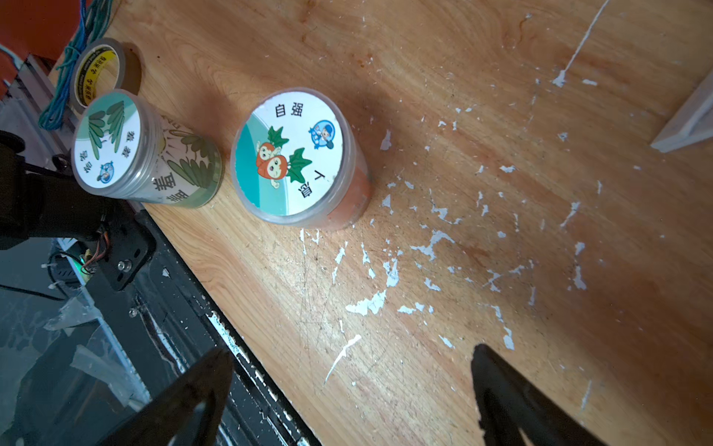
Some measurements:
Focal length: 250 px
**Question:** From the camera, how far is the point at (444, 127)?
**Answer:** 8.6 inches

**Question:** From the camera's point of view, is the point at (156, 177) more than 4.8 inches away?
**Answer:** Yep

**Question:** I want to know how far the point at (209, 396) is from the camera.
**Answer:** 3.3 inches

